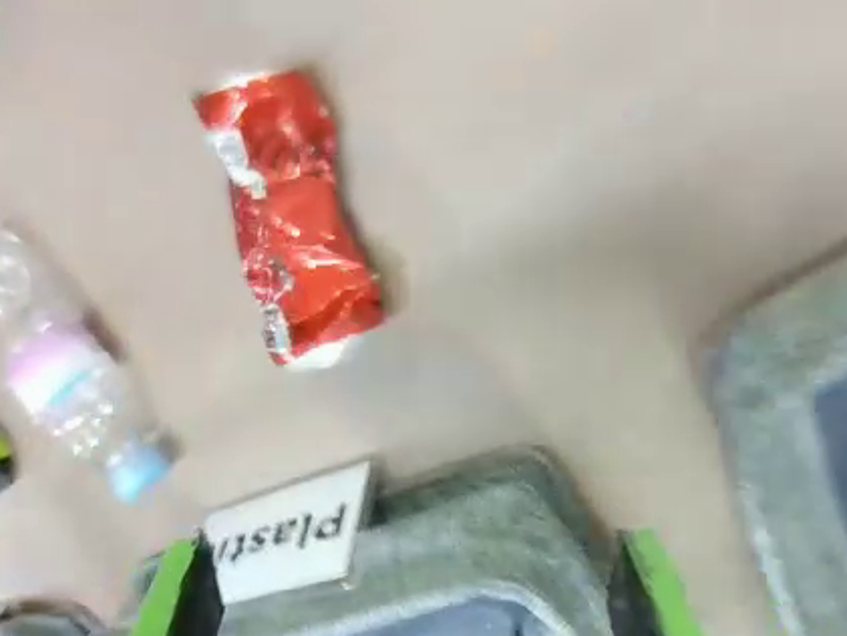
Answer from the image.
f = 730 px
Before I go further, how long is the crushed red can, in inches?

My estimate is 4.8 inches.

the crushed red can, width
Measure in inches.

Maybe 1.8 inches.

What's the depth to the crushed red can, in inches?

About 11.1 inches from the camera.

